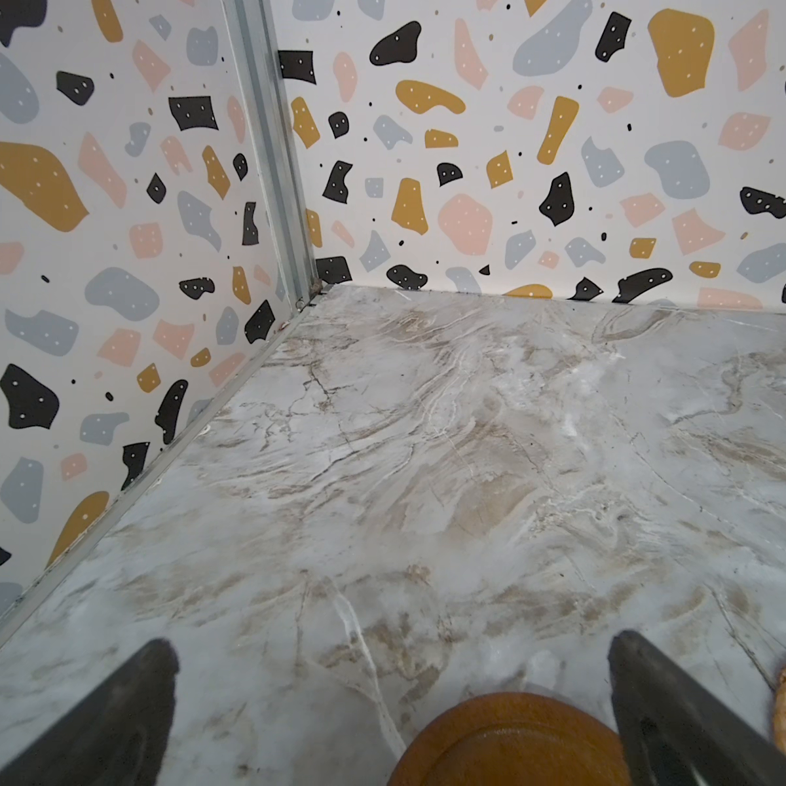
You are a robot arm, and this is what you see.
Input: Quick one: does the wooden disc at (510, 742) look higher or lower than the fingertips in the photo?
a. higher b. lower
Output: b. lower
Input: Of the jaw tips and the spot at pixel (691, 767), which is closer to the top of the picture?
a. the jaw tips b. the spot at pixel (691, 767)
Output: a. the jaw tips
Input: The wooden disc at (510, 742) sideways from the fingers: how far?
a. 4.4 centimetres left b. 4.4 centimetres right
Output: b. 4.4 centimetres right
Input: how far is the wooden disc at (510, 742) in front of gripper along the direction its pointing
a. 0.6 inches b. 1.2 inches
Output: b. 1.2 inches
